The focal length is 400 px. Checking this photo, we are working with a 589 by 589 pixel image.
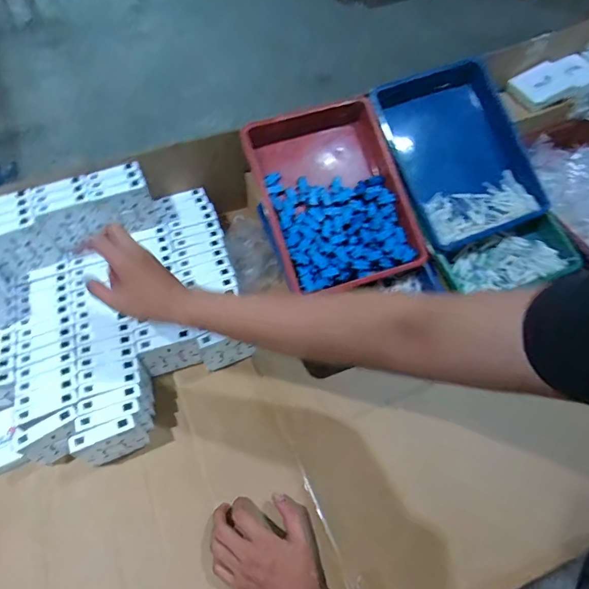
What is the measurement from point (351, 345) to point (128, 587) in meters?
0.44

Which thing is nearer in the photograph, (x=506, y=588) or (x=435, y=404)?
(x=506, y=588)

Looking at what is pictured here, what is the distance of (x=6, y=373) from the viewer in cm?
53.4

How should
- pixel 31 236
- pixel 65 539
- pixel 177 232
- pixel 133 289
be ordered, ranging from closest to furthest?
pixel 133 289 < pixel 65 539 < pixel 31 236 < pixel 177 232

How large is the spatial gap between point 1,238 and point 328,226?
50.7 cm

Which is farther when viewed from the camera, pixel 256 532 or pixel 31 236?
pixel 31 236

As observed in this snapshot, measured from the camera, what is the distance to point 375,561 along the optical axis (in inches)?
20.44

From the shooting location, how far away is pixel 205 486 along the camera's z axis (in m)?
0.56

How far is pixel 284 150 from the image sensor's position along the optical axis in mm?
738

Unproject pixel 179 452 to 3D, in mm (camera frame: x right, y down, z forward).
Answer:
(-173, 237, 574)

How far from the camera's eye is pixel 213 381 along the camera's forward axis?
626 mm

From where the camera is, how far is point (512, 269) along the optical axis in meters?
0.76

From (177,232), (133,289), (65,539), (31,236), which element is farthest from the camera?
(177,232)

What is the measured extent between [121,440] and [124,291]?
0.22 meters

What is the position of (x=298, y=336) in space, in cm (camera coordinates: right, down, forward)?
(0.3, 4.8, 45.4)

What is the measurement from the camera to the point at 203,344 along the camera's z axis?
595 mm

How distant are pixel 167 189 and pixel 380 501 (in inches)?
24.72

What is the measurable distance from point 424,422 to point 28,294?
64.6 cm

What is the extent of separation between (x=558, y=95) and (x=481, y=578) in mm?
911

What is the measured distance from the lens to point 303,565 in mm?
466

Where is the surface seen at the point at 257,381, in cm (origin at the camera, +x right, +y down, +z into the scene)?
(-6.1, 14.0, 63.1)

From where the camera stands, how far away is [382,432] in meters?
0.60

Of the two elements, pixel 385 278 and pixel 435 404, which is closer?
pixel 435 404
